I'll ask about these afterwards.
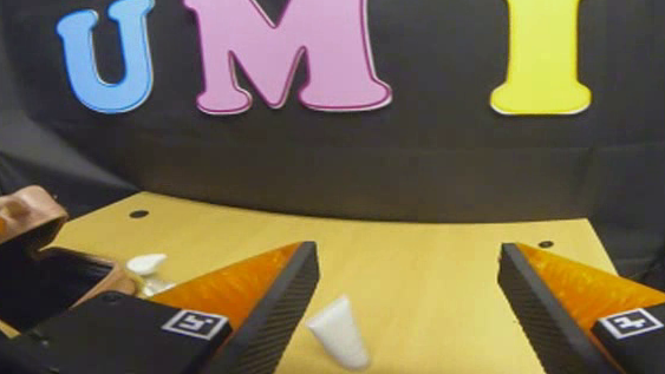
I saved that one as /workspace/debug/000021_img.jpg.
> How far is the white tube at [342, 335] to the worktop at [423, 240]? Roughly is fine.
36 cm
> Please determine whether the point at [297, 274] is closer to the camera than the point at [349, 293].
yes
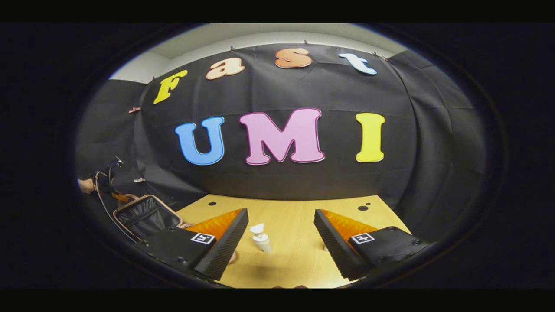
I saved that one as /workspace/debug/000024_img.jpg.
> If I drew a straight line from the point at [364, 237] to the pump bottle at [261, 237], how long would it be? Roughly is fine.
33 cm
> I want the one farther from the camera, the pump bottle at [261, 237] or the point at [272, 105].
the point at [272, 105]
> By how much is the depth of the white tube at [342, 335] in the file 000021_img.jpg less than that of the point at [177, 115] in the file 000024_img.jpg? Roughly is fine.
16 cm
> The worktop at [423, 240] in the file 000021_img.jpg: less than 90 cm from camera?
yes
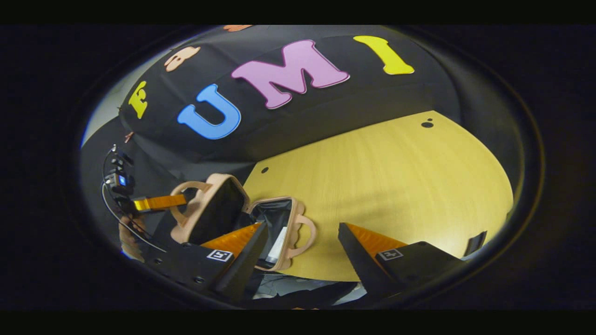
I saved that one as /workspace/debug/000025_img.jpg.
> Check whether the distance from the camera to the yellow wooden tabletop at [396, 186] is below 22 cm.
no
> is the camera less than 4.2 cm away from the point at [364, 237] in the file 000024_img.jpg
no
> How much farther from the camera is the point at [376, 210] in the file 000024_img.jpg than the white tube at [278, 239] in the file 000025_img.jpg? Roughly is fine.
12 cm
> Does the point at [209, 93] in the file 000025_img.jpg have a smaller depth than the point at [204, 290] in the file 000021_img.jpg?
no
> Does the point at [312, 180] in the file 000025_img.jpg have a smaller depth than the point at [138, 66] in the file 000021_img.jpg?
yes
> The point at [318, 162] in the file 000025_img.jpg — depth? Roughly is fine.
58 cm
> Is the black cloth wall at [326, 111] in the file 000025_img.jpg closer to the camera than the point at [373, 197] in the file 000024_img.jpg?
yes
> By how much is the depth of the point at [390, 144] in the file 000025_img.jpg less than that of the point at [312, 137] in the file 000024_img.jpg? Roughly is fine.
14 cm
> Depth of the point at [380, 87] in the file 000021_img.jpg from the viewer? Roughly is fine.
56 cm
